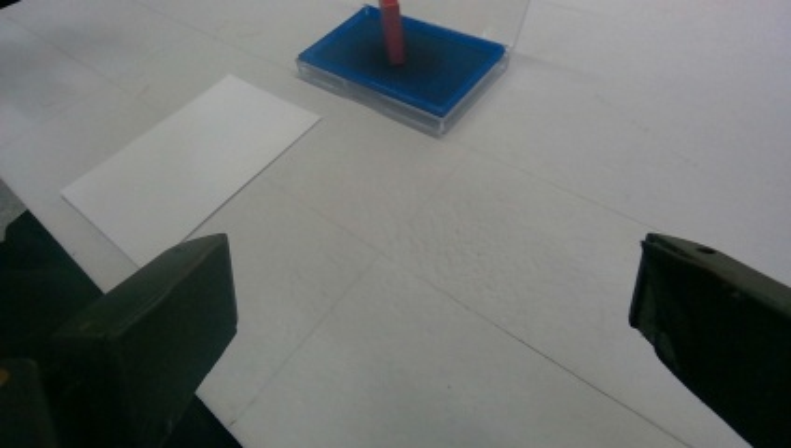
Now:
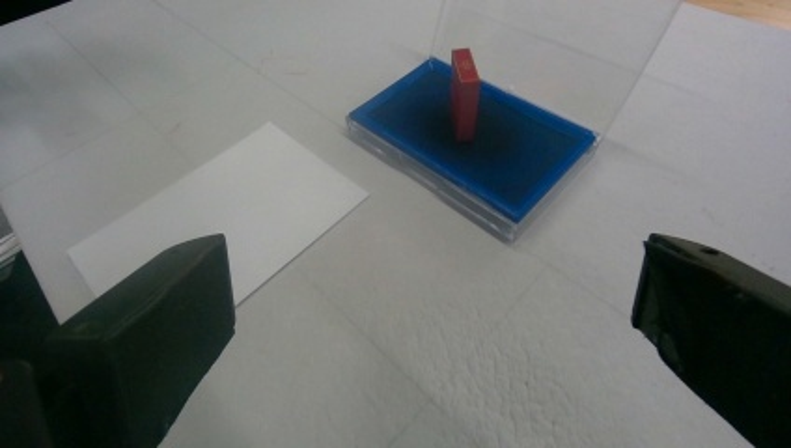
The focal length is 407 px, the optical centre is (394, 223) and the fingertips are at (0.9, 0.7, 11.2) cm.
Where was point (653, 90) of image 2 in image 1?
[556, 14]
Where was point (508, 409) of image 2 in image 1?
[443, 251]
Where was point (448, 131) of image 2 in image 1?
[383, 58]
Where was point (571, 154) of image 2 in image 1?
[485, 62]
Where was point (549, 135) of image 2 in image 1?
[466, 51]
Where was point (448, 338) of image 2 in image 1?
[393, 210]
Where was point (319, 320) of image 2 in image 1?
[285, 212]
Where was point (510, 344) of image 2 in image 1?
[443, 207]
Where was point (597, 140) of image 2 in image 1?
[507, 52]
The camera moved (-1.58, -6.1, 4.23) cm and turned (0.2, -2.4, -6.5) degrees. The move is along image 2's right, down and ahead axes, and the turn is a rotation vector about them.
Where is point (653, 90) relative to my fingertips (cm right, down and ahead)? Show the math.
In image 1: (556, 14)
Lens distortion: small
With the camera's turn undone = (556, 14) rotated by (-0.2, 2.4, 6.5) degrees = (599, 33)
Disparity in y = 33 − 90 = -57 px
Pixels from centre = 33 − 223 = -190 px
Depth = (focal length × move down − pixels from centre × move ahead) / disparity = (407 × (-6.1) − (-190) × 4.23) / (-57) = (-2482.7 − (-803.7)) / (-57) = -1679 / (-57) = 29.5 cm
Right of the camera ≈ 19.0 cm
Down from the camera ≈ -9.7 cm
From the fingertips = (right, down, depth) − fingertips = (19.0, -9.7, 29.5) − (0.9, 0.7, 11.2) = (18.1, -10.4, 18.3) cm
Would closing now pinch that exact spot? no
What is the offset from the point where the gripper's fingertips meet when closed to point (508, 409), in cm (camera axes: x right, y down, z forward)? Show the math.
In image 1: (443, 251)
Lens distortion: small
With the camera's turn undone = (443, 251) rotated by (-0.2, 2.4, 6.5) degrees = (457, 259)
Disparity in y = 259 − 409 = -150 px
Pixels from centre = 259 − 223 = 36 px
Depth = (focal length × move down − pixels from centre × move ahead) / disparity = (407 × (-6.1) − 36 × 4.23) / (-150) = (-2482.7 − 152.28) / (-150) = -2634.98 / (-150) = 17.6 cm
Right of the camera = (x − centre x) × depth / focal length = (508 − 394) × 17.6 / 407 = 4.9 cm
Down from the camera = (y − centre y) × depth / focal length = (409 − 223) × 17.6 / 407 = 8.0 cm
From the fingertips = (right, down, depth) − fingertips = (4.9, 8.0, 17.6) − (0.9, 0.7, 11.2) = (4.0, 7.3, 6.4) cm
Would closing now pinch that exact spot? no
